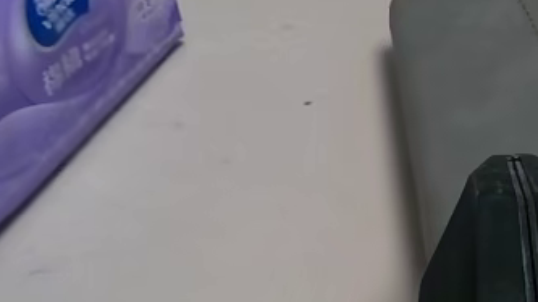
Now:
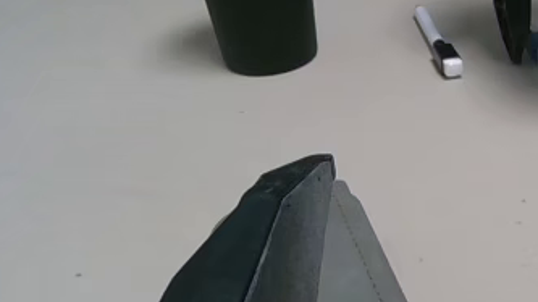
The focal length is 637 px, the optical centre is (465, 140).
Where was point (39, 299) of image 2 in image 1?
[249, 36]
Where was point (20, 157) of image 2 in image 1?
out of view
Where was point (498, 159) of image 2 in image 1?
out of view
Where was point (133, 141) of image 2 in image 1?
out of view
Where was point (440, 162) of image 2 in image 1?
out of view
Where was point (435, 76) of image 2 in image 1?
out of view
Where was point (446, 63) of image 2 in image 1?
out of view
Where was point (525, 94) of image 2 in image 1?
out of view
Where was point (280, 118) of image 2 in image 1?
out of view
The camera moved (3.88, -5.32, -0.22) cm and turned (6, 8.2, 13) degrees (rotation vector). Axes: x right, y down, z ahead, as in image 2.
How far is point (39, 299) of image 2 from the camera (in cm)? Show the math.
In image 1: (249, 36)
Lens distortion: too large to triangulate
Depth ≈ 24.6 cm
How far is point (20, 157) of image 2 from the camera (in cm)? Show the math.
In image 1: out of view, so can't triangulate
Depth ≈ 33.3 cm
